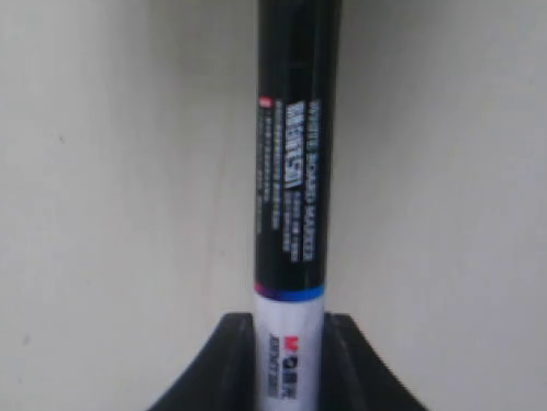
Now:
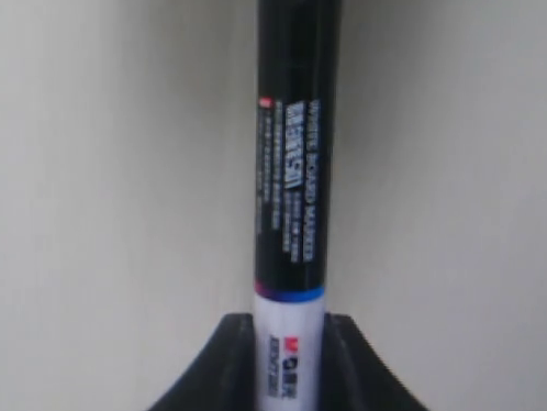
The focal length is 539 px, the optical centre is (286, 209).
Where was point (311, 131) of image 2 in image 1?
moved
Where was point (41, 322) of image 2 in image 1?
out of view
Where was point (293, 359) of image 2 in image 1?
moved
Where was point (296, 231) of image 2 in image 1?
moved
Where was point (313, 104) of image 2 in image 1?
moved
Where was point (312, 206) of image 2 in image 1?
moved
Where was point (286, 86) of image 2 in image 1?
moved
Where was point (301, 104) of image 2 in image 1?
moved
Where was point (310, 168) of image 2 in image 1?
moved
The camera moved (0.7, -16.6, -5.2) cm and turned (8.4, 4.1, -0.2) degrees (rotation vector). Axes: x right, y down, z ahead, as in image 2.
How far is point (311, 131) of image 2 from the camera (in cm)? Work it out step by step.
Same point in image 1: it moved, so can't triangulate
Depth ≈ 9.2 cm
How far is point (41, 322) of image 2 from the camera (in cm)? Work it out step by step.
Same point in image 1: out of view, so can't triangulate
Depth ≈ 13.8 cm
